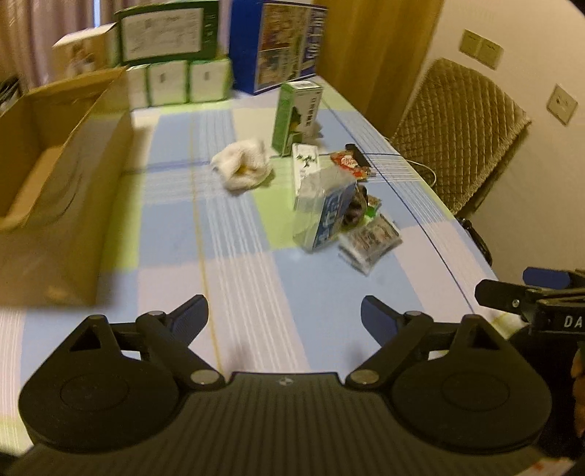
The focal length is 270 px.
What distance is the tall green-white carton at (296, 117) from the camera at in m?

I'd estimate 0.376 m.

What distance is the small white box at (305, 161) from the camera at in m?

I'd estimate 0.387 m.

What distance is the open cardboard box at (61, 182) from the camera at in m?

I'd estimate 0.163 m.

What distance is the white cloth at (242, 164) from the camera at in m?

I'd estimate 0.346 m.

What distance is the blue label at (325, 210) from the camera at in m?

I'd estimate 0.267 m.

